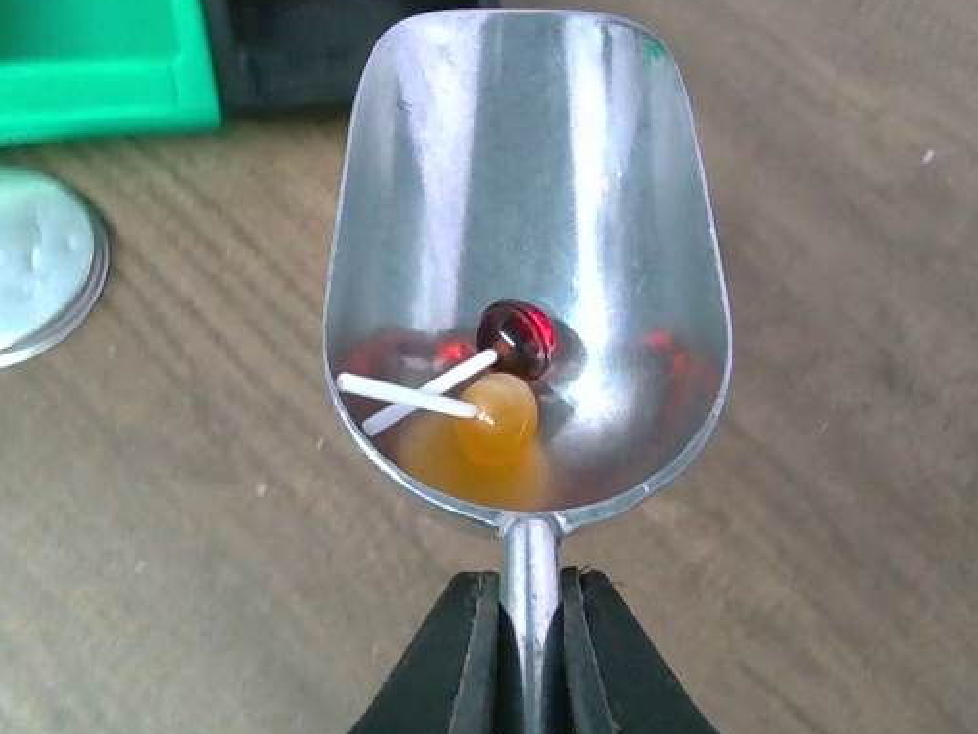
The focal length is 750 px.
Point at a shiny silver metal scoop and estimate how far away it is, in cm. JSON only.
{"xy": [522, 164], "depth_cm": 12.7}
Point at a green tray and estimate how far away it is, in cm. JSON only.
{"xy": [54, 29], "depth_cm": 34.8}
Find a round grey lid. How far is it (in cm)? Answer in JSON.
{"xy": [4, 247], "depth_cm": 29.5}
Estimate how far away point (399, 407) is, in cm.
10.6
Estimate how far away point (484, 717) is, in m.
0.07
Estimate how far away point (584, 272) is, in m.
0.12
